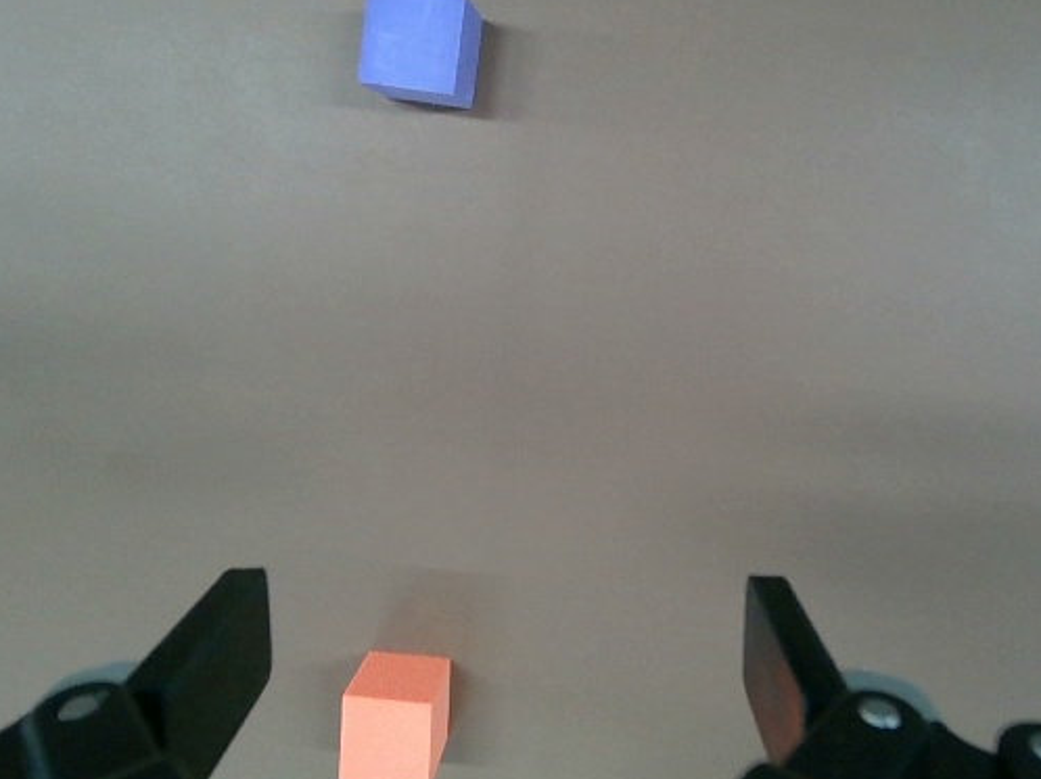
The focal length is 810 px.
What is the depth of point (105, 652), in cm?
59.3
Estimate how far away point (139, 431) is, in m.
0.57
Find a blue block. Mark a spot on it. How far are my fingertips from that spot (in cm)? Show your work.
Where the fingertips would meet: pixel (514, 589), depth ≈ 16.4 cm
Blue block: pixel (421, 32), depth ≈ 47.9 cm
Forward = object depth - fingertip depth = 47.9 - 16.4 = 31.5 cm
Right of the fingertips ≈ -7.6 cm
Down from the fingertips ≈ -21.6 cm
Distance = √(forward² + right² + down²) = √(31.5² + (-7.6)² + (-21.6)²) = 38.9 cm
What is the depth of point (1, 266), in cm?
56.8
